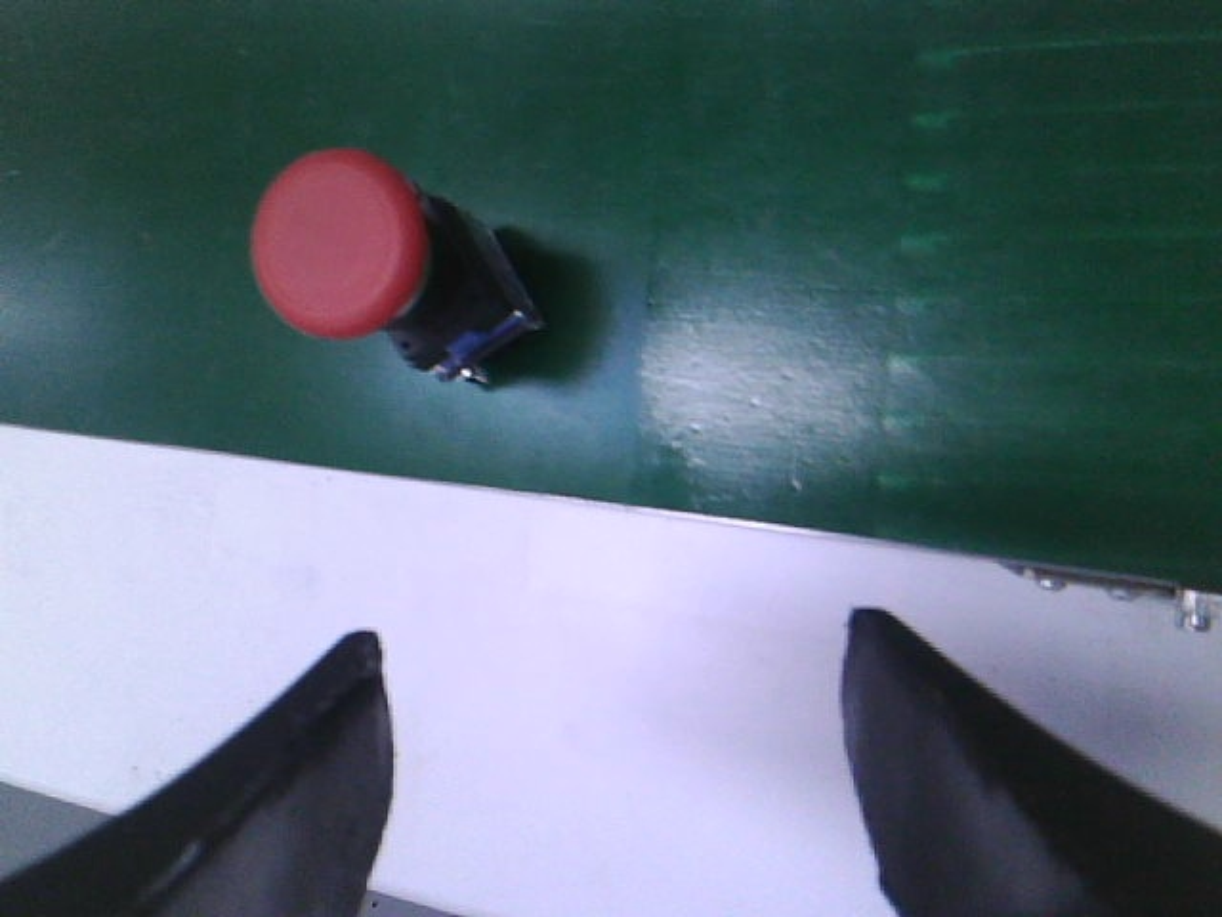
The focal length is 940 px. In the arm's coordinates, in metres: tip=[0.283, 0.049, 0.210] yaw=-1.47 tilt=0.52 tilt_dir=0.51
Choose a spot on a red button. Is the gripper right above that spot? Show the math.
Red button: at (340, 237)
Where the gripper would land: (758, 600)
Error right in the image ≈ -0.072 m
Error up in the image ≈ 0.084 m
Image right, in the arm's axes = (cos(yaw), sin(yaw)) = (cos(-1.47), sin(-1.47)) = (0.101, -0.995)
Image up, in the arm's axes = (-sin(yaw), cos(yaw)) = (0.995, 0.101)
Move = error right × image right + error up × image up = -0.072 × (0.101, -0.995) + 0.084 × (0.995, 0.101) = (0.076, 0.080) m
Target = tip + move = (0.283, 0.049) + (0.076, 0.080) = (0.359, 0.129) m
Distance to move = √(0.076² + 0.080²) = 0.110 m
Lined up (within 0.02 m)? 0.110 ≥ 0.02, so no
